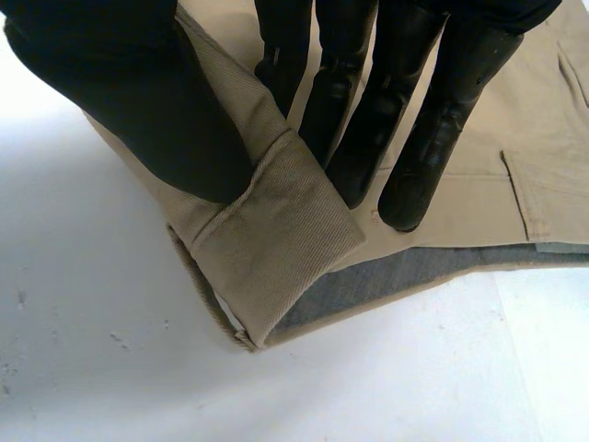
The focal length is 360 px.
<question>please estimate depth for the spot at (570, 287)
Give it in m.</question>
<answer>0.247 m</answer>
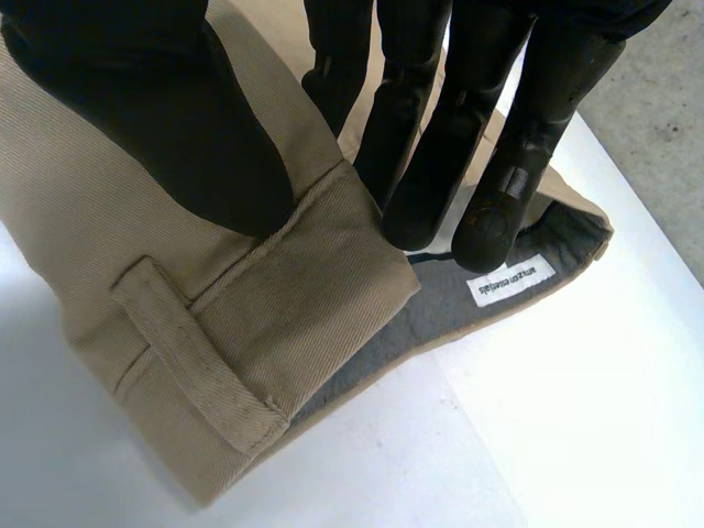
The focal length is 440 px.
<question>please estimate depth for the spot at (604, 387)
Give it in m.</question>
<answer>0.298 m</answer>
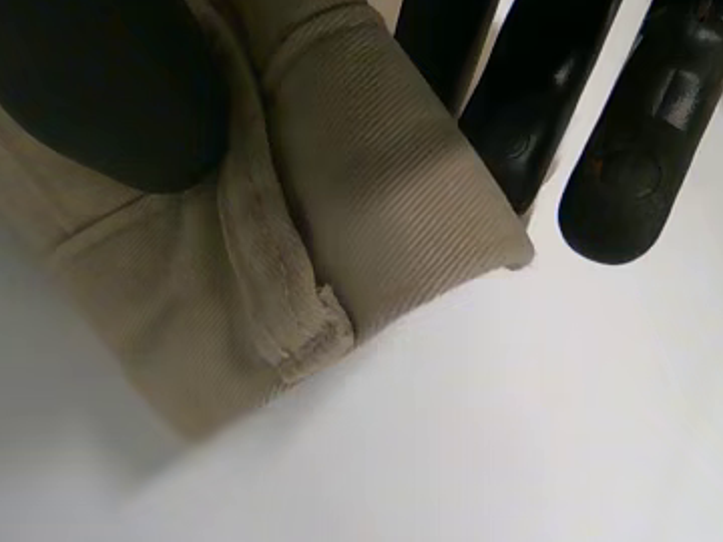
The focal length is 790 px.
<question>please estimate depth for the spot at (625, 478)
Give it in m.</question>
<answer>0.332 m</answer>
